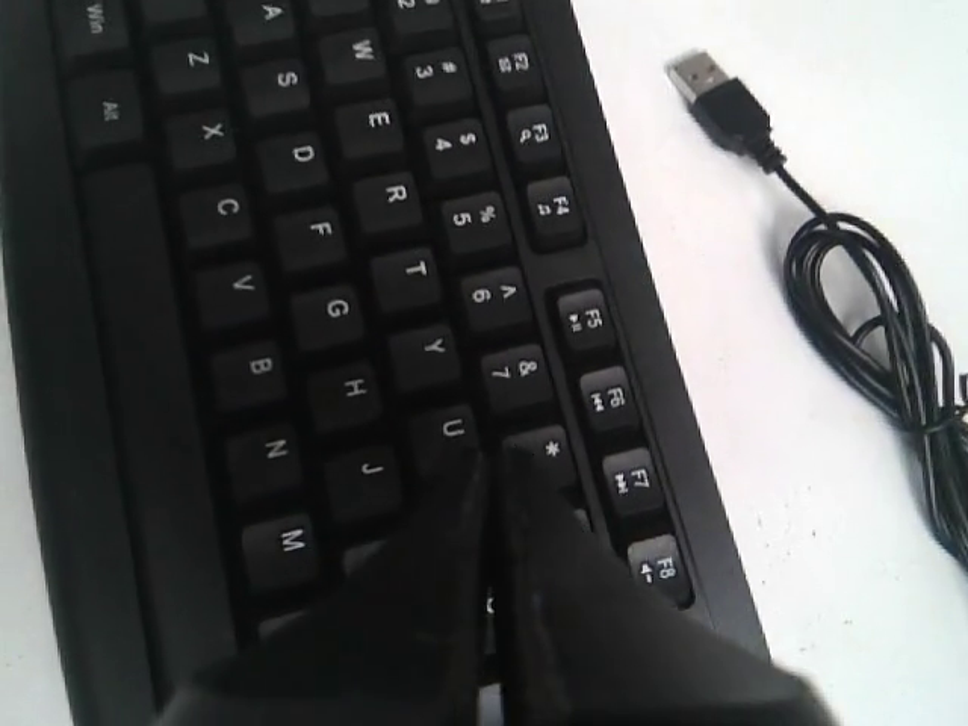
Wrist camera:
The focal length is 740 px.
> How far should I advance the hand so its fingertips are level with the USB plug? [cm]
Roughly 11.4 cm
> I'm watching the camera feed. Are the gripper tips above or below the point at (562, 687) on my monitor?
Above
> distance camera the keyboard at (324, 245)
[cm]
Roughly 17.0 cm
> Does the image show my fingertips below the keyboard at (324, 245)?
Yes
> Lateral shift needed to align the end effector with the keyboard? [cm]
Left 3.7 cm
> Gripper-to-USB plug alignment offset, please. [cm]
Right 6.6 cm, up 6.0 cm
